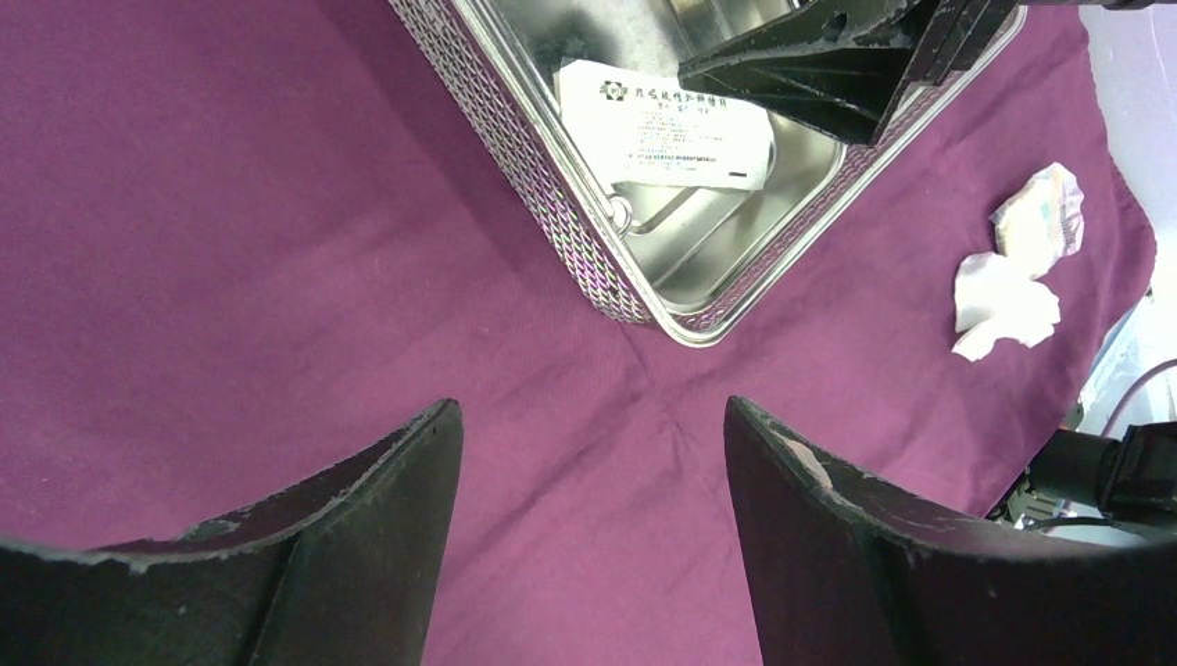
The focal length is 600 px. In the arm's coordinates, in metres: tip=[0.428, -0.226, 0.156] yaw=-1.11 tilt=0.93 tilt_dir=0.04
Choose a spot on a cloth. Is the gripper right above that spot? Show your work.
Cloth: pixel (283, 274)
Going straight down, the gripper lands at: (444, 361)
Offset right in the picture ≈ -0.064 m
Offset up in the picture ≈ 0.038 m
Picture right, in the arm's axes = (cos(yaw), sin(yaw)) = (cos(-1.11), sin(-1.11)) = (0.445, -0.896)
Picture up, in the arm's axes = (-sin(yaw), cos(yaw)) = (0.896, 0.445)
Move = offset right · picture right + offset up · picture up = -0.064 · (0.445, -0.896) + 0.038 · (0.896, 0.445) = (0.006, 0.074) m
Goal = tip + move = (0.428, -0.226) + (0.006, 0.074) = (0.434, -0.152) m
Length of the move = √(0.006² + 0.074²) = 0.074 m
Lined up (within 0.02 m)? 0.074 ≥ 0.02, so no
